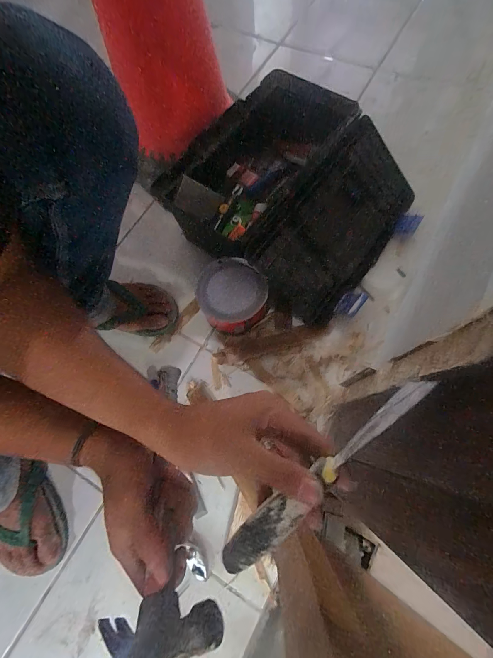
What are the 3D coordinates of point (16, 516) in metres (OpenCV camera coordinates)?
(-0.342, 0.279, 0.429)

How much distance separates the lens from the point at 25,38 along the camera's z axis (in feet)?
0.767

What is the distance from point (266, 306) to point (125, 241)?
35.8 centimetres

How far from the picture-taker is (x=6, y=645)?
0.422 m

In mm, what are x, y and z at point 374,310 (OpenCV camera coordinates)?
(258, -38, 579)

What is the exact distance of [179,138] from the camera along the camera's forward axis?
591 millimetres

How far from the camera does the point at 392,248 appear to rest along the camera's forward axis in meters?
0.596

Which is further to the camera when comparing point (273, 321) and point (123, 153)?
point (273, 321)

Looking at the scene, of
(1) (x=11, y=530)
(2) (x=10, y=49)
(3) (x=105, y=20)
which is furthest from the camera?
(3) (x=105, y=20)

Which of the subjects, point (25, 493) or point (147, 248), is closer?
point (25, 493)

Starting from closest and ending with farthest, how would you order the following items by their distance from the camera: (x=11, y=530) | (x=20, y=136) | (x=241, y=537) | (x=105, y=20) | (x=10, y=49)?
(x=241, y=537) → (x=10, y=49) → (x=20, y=136) → (x=11, y=530) → (x=105, y=20)

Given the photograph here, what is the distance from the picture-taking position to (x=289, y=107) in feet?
1.916

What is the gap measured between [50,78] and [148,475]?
363 mm

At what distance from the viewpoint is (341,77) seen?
2.871ft

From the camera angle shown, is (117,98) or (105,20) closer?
(117,98)

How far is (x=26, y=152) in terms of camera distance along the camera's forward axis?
0.993ft

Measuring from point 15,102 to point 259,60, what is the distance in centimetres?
94.3

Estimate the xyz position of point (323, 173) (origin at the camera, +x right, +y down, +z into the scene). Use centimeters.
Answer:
(16.0, -32.6, 60.4)

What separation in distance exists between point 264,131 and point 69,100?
436 mm

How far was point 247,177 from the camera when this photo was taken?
2.065ft

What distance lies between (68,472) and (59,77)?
55.6 centimetres

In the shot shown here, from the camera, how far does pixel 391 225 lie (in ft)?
1.980

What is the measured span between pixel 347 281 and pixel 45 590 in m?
0.713
